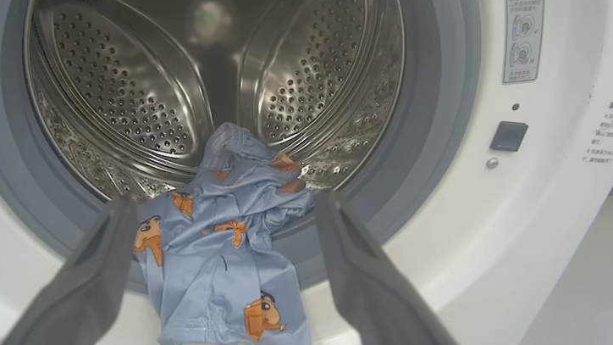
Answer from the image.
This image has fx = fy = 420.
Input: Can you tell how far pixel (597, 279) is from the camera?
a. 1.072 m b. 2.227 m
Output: a
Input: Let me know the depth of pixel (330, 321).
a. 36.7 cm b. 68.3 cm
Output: a
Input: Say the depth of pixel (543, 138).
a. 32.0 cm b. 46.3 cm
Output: a
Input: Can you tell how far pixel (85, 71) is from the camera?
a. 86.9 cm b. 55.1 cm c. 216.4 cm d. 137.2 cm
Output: b
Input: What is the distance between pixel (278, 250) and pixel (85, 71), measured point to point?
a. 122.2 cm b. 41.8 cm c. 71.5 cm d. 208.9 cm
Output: b
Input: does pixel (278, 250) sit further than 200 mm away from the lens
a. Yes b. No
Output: a
